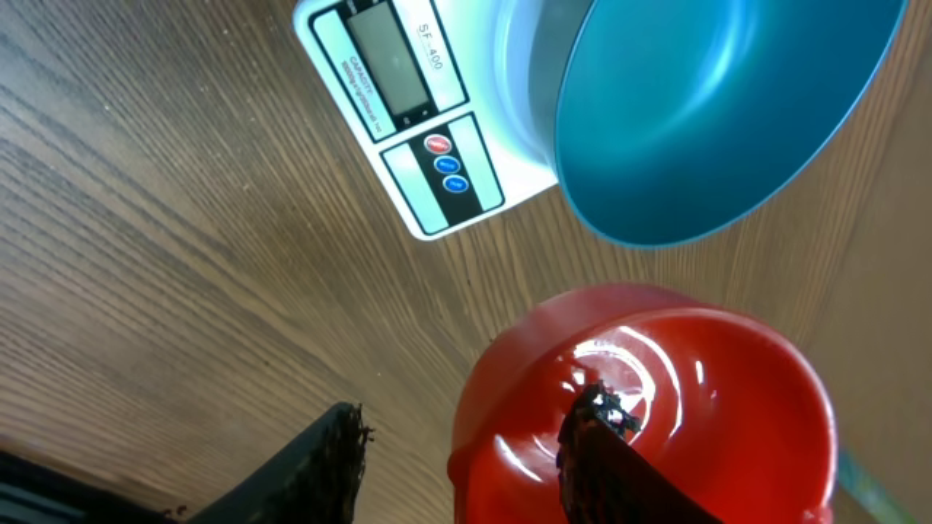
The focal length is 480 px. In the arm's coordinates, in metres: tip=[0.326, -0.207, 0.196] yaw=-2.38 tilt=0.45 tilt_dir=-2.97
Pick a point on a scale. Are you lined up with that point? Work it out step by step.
Scale: pixel (428, 92)
Where the gripper would land: (318, 89)
Gap right in the picture ~ 0.052 m
Gap up in the picture ~ -0.001 m
Picture right, in the arm's axes = (cos(yaw), sin(yaw)) = (cos(-2.38), sin(-2.38)) = (-0.724, -0.690)
Picture up, in the arm's axes = (-sin(yaw), cos(yaw)) = (0.690, -0.724)
Move = gap right * picture right + gap up * picture up = 0.052 * (-0.724, -0.690) + (-0.001) * (0.690, -0.724) = (-0.038, -0.035) m
Goal = tip + move = (0.326, -0.207) + (-0.038, -0.035) = (0.288, -0.242) m
Distance to move = sqrt((-0.038)**2 + (-0.035)**2) = 0.052 m
Lined up (within 0.02 m)? 0.052 >= 0.02, so no
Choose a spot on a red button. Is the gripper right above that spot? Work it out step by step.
Red button: pixel (439, 144)
Where the gripper would land: (318, 89)
Gap right in the picture ~ 0.057 m
Gap up in the picture ~ -0.032 m
Picture right, in the arm's axes = (cos(yaw), sin(yaw)) = (cos(-2.38), sin(-2.38)) = (-0.724, -0.690)
Picture up, in the arm's axes = (-sin(yaw), cos(yaw)) = (0.690, -0.724)
Move = gap right * picture right + gap up * picture up = 0.057 * (-0.724, -0.690) + (-0.032) * (0.690, -0.724) = (-0.063, -0.016) m
Goal = tip + move = (0.326, -0.207) + (-0.063, -0.016) = (0.263, -0.223) m
Distance to move = sqrt((-0.063)**2 + (-0.016)**2) = 0.065 m
Lined up (within 0.02 m)? 0.065 >= 0.02, so no
